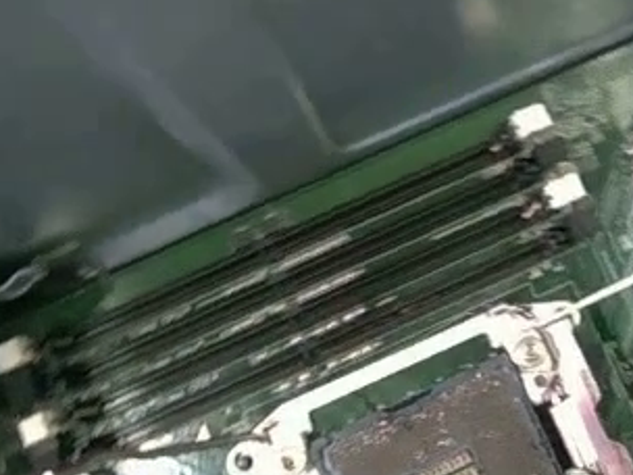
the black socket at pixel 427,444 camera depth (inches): 8.5
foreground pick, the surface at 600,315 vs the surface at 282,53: surface at 282,53
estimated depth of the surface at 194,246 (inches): 9.4
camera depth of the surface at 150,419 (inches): 9.0
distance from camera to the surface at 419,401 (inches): 8.6
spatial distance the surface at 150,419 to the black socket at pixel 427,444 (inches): 3.0
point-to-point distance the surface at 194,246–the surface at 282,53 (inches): 3.7
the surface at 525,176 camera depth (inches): 8.4
